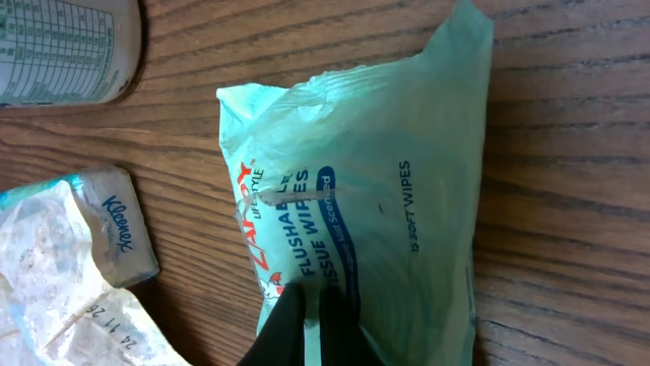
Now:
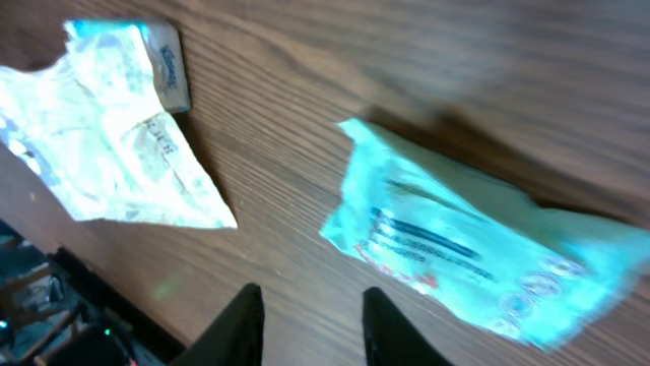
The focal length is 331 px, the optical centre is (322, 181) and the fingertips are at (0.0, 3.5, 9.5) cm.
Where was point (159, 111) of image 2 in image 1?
[106, 289]
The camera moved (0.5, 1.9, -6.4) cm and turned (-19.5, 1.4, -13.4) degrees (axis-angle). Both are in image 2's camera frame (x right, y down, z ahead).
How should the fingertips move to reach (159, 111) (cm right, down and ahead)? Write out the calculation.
Match in image 1: (106, 289)
Lens distortion: small
With the camera's turn undone = (106, 289) rotated by (19.5, -1.4, 13.4) degrees = (94, 122)
Shift in x = 94 - 159 = -65 px
Pixels from centre = 94 - 322 = -228 px
Depth = (focal length × move right - pixels from centre × move ahead) / shift = (331 × 0.5 - (-228) × (-6.4)) / (-65) = (165.5 - 1459.2) / (-65) = -1293.7 / (-65) = 19.9 cm
Right of the camera = (x - centre x) × depth / focal length = (159 - 322) × 19.9 / 331 = -9.8 cm
Down from the camera = (y - centre y) × depth / focal length = (111 - 181) × 19.9 / 331 = -4.2 cm
From the fingertips = (right, down, depth) - fingertips = (-9.8, -4.2, 19.9) - (0.0, 3.5, 9.5) = (-9.8, -7.7, 10.4) cm
If I closed now, would that point be between the fingertips? no
